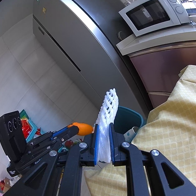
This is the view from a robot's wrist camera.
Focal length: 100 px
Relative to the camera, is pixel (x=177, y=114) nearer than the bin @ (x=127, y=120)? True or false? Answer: true
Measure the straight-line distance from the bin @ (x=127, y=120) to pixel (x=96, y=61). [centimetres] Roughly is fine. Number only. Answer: 48
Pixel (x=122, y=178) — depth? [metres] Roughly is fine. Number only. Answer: 0.12
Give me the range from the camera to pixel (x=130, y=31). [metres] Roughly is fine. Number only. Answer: 0.62
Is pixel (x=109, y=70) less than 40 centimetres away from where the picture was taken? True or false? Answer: false
